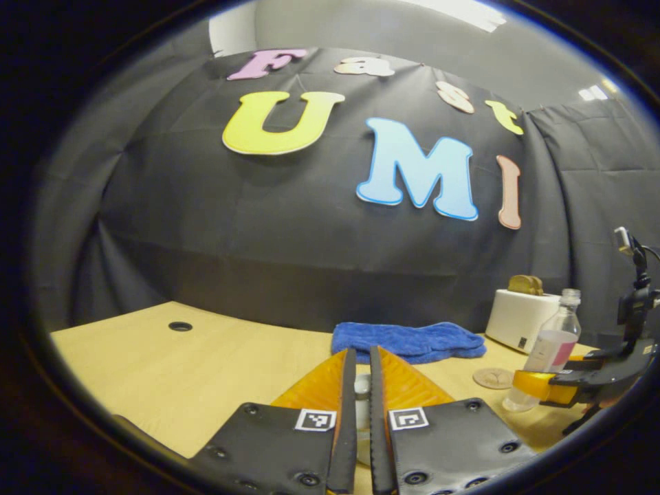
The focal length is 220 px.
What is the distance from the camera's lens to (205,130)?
1.707 ft

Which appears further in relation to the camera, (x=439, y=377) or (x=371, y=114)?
(x=371, y=114)

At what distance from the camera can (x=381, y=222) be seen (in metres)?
0.541

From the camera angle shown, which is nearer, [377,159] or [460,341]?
[460,341]

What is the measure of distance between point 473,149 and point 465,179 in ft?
0.528

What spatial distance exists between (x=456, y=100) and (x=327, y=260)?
34.26 inches

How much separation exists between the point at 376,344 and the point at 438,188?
0.495 metres

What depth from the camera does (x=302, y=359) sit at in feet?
1.187

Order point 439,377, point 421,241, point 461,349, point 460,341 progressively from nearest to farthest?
1. point 439,377
2. point 461,349
3. point 460,341
4. point 421,241

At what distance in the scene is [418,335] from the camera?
0.459 m

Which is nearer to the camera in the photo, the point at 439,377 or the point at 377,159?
the point at 439,377

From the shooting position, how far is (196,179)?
0.508 m

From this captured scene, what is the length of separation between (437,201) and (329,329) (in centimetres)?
49.0

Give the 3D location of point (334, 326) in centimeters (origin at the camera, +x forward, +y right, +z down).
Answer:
(52.8, 0.7, 22.8)

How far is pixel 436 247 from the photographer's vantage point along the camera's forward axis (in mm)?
540

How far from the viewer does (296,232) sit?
53.4 cm

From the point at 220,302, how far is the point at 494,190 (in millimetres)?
918

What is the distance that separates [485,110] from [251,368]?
121.1cm

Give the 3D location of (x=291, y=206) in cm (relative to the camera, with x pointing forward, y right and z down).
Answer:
(53.8, -9.7, -11.6)

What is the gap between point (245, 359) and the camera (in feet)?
1.035

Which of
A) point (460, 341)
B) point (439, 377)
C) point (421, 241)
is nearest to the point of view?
point (439, 377)

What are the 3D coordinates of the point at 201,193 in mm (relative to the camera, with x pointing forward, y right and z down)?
(512, -355, -167)

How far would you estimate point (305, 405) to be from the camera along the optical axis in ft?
0.231
